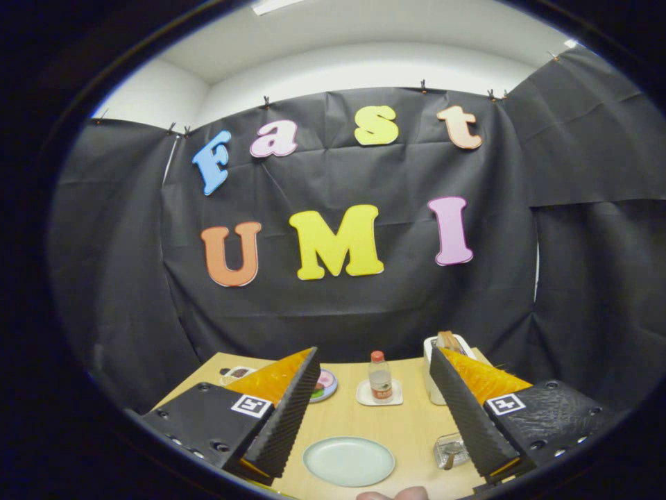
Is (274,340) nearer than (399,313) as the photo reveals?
No

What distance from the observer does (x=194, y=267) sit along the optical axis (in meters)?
0.96

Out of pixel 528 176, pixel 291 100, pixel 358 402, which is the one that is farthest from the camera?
pixel 291 100

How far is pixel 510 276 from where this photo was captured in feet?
2.35

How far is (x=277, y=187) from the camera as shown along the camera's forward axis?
2.974 ft

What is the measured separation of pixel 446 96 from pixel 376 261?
3.413 feet

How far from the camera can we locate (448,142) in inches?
31.03

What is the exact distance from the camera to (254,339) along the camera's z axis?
927 millimetres

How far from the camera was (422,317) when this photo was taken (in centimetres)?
82.4

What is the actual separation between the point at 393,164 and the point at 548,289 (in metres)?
0.92

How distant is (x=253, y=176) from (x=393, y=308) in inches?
35.20

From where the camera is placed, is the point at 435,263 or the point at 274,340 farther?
the point at 274,340

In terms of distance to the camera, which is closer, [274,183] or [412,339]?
[412,339]

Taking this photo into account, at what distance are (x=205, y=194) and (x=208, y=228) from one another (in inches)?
7.88

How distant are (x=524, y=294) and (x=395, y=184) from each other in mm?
800

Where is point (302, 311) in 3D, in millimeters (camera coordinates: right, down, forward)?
(-134, 291, 902)

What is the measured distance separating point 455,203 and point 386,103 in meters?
0.65

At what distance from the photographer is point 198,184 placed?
96.2 centimetres

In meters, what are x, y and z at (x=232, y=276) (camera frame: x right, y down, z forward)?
(-0.467, 0.130, 0.941)

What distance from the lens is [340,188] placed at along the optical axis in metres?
0.87

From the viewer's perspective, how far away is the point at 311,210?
0.89m

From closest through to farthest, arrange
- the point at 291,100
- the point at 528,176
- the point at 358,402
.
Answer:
the point at 358,402
the point at 528,176
the point at 291,100

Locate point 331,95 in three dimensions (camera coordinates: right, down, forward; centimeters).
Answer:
(-5.9, -88.2, 85.7)
